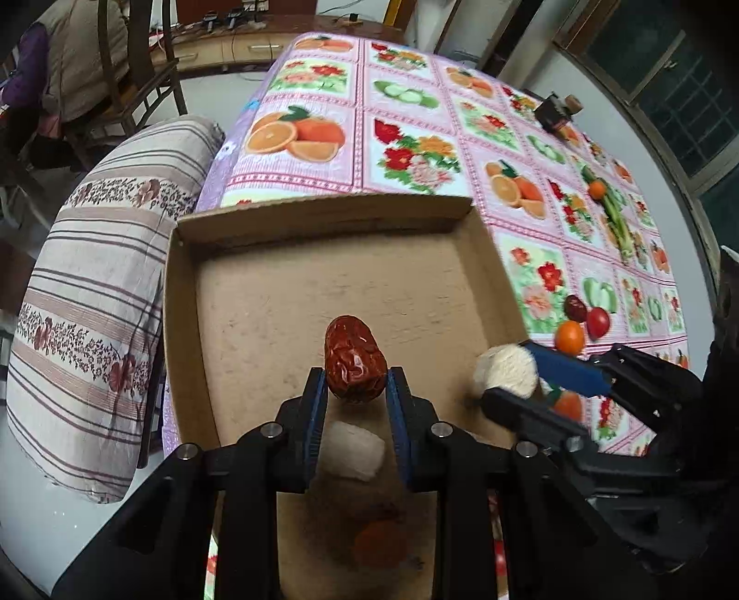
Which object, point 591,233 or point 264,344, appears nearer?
point 264,344

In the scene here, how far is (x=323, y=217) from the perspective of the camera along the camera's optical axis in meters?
0.172

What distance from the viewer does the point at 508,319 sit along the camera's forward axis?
182mm

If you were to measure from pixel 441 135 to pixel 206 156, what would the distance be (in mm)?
460

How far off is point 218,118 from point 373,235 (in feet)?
4.848

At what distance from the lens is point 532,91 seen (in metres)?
1.360

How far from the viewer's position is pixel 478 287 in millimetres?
204

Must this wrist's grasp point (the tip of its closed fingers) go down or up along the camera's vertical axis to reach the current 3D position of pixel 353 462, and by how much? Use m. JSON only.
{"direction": "down", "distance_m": 0.044}

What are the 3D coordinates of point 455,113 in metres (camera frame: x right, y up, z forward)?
(0.129, 0.246, 0.293)

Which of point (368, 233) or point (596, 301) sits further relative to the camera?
point (596, 301)

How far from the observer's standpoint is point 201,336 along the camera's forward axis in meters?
0.151

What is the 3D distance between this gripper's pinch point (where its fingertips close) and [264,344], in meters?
0.061

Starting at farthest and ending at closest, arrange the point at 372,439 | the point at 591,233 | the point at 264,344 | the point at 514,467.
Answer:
the point at 591,233, the point at 264,344, the point at 372,439, the point at 514,467

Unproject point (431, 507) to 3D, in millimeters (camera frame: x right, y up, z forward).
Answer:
(50, -135, 149)

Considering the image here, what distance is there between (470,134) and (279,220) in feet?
0.897

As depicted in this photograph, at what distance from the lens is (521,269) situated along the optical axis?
9.13 inches

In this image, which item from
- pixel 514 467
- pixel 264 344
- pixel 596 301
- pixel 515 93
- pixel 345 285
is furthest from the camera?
pixel 515 93

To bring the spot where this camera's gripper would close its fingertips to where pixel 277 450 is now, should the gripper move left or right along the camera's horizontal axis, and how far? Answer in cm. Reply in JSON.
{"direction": "left", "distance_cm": 2.3}

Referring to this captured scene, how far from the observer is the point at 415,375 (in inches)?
6.93

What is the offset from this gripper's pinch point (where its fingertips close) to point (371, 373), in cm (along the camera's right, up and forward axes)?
(0.7, 0.7, -2.0)

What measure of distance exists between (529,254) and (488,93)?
0.326 metres

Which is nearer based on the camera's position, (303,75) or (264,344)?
(264,344)

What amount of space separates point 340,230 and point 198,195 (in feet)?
1.365

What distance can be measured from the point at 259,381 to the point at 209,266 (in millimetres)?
79

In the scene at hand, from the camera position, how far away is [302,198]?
0.499ft

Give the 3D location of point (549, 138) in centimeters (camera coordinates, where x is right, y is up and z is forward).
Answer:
(33.8, 28.7, 35.0)

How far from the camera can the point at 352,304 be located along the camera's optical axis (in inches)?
7.11
